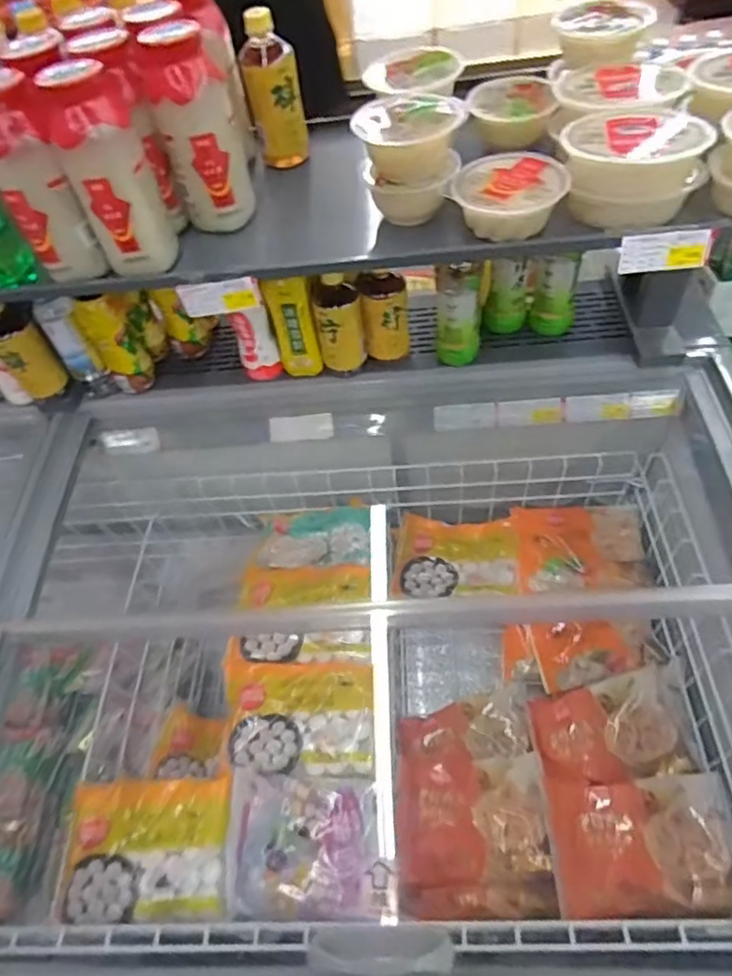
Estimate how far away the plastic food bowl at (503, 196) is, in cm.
67.1
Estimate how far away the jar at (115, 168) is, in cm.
65.1
